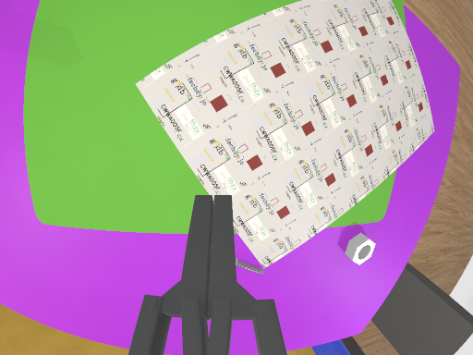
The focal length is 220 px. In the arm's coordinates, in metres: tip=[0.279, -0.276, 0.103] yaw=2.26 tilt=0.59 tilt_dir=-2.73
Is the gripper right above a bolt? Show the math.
Bolt: pixel (248, 266)
Spot straight below the gripper: (205, 169)
Offset right in the picture ≈ 0.037 m
Offset up in the picture ≈ -0.099 m
Picture right, in the arm's axes = (cos(yaw), sin(yaw)) = (cos(2.26), sin(2.26)) = (-0.636, 0.772)
Picture up, in the arm's axes = (-sin(yaw), cos(yaw)) = (-0.772, -0.636)
Move = offset right × picture right + offset up × picture up = 0.037 × (-0.636, 0.772) + (-0.099) × (-0.772, -0.636) = (0.053, 0.092) m
New position = tip + move = (0.279, -0.276) + (0.053, 0.092) = (0.332, -0.184) m
Distance to move = √(0.053² + 0.092²) = 0.106 m
Lined up (within 0.02 m)? 0.106 ≥ 0.02, so no
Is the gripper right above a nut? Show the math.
Nut: pixel (357, 245)
Spot straight below the gripper: (205, 169)
Offset right in the picture ≈ 0.164 m
Offset up in the picture ≈ -0.092 m
Picture right, in the arm's axes = (cos(yaw), sin(yaw)) = (cos(2.26), sin(2.26)) = (-0.636, 0.772)
Picture up, in the arm's axes = (-sin(yaw), cos(yaw)) = (-0.772, -0.636)
Move = offset right × picture right + offset up × picture up = 0.164 × (-0.636, 0.772) + (-0.092) × (-0.772, -0.636) = (-0.033, 0.185) m
New position = tip + move = (0.279, -0.276) + (-0.033, 0.185) = (0.246, -0.091) m
Distance to move = √((-0.033)² + 0.185²) = 0.188 m
Lined up (within 0.02 m)? 0.188 ≥ 0.02, so no
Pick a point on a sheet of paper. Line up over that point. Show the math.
Sheet of paper: pixel (295, 115)
Spot straight below the gripper: (205, 169)
Offset right in the picture ≈ 0.075 m
Offset up in the picture ≈ 0.044 m
Picture right, in the arm's axes = (cos(yaw), sin(yaw)) = (cos(2.26), sin(2.26)) = (-0.636, 0.772)
Picture up, in the arm's axes = (-sin(yaw), cos(yaw)) = (-0.772, -0.636)
Move = offset right × picture right + offset up × picture up = 0.075 × (-0.636, 0.772) + 0.044 × (-0.772, -0.636) = (-0.082, 0.030) m
New position = tip + move = (0.279, -0.276) + (-0.082, 0.030) = (0.197, -0.246) m
Distance to move = √((-0.082)² + 0.030²) = 0.087 m
Lined up before moving (within 0.02 m)? 0.087 ≥ 0.02, so no
